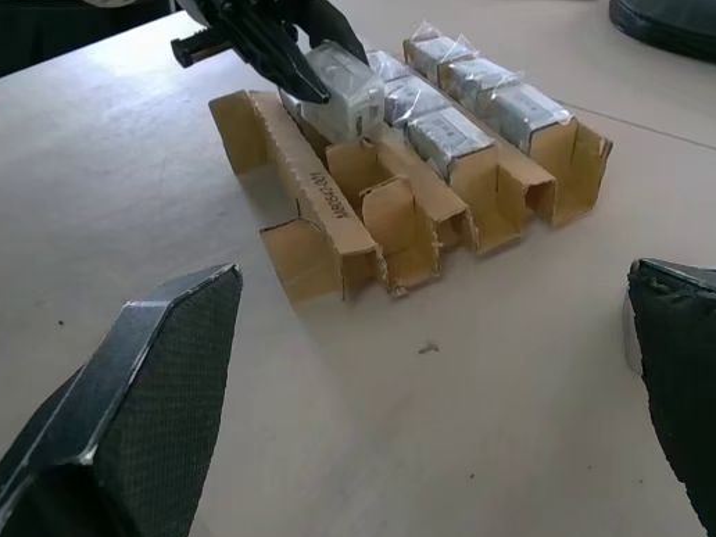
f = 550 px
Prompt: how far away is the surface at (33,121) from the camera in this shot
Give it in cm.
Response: About 46.9 cm.

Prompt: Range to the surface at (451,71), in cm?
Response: About 31.8 cm.

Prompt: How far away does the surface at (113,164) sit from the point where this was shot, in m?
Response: About 0.391 m.

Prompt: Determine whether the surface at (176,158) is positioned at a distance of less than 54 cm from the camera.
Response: Yes.

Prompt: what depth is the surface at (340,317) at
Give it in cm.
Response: About 24.9 cm.

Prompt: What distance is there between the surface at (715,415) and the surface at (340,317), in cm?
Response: About 18.5 cm.

